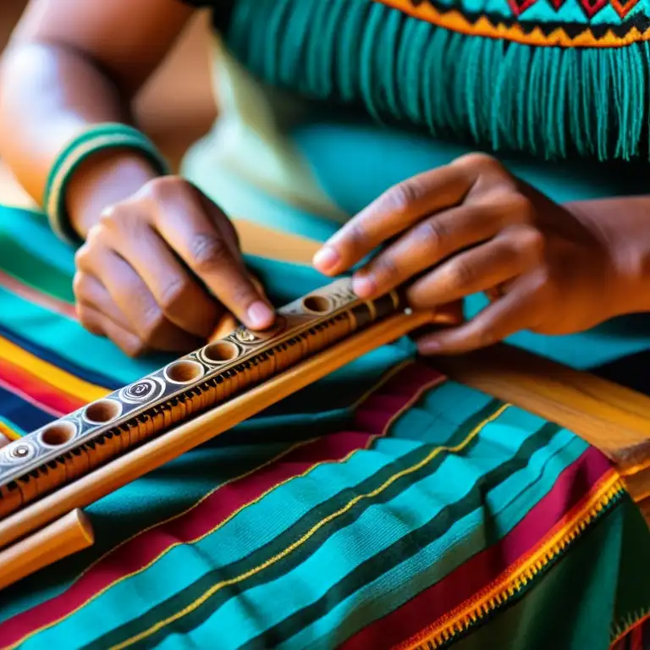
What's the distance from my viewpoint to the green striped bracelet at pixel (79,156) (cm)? Roughly 85.0 centimeters from the viewpoint.
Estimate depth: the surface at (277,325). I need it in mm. Approximately 721 millimeters.
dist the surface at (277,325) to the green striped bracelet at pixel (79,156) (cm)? roughly 19.3 centimeters
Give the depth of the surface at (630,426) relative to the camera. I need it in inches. Approximately 29.1 inches.
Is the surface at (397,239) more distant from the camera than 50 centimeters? Yes.
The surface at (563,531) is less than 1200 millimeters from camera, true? Yes.
